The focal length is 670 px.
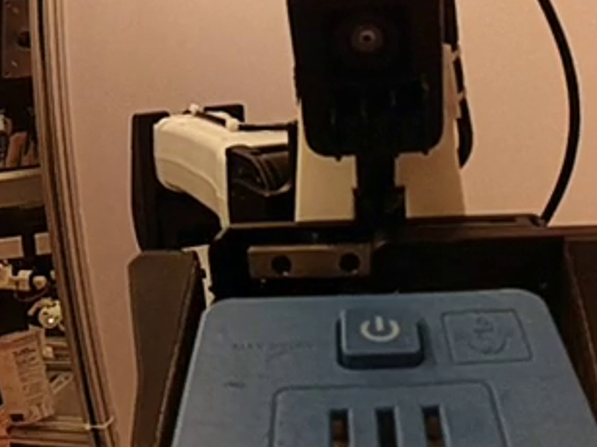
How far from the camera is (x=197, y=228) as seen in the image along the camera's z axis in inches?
21.10

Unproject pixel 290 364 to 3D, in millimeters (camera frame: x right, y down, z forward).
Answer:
(-1, 21, 100)

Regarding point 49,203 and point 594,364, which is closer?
point 594,364

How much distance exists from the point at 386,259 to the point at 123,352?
2.237 ft

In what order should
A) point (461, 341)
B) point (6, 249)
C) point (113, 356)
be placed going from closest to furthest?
point (461, 341)
point (113, 356)
point (6, 249)

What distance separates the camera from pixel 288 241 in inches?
7.88

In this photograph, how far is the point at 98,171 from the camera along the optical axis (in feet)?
2.518

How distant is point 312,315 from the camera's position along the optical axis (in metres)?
0.110

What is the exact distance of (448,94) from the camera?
16.9cm

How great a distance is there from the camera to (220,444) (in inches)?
3.40

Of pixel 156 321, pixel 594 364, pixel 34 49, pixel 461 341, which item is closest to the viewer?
pixel 461 341

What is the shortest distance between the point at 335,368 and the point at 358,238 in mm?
97

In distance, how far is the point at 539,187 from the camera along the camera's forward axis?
0.692 m

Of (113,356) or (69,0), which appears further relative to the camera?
(113,356)

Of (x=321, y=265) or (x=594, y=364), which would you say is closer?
(x=594, y=364)

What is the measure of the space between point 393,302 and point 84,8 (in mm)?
728

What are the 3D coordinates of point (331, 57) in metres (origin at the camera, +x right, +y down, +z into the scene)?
(0.008, -0.040, 0.157)

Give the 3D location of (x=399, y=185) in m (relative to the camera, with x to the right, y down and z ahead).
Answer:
(0.029, -0.011, 0.194)

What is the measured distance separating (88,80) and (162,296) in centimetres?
64.7

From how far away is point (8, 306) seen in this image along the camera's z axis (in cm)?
125.8

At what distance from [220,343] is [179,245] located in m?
0.436

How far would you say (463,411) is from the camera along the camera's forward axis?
89 mm

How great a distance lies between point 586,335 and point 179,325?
0.095m
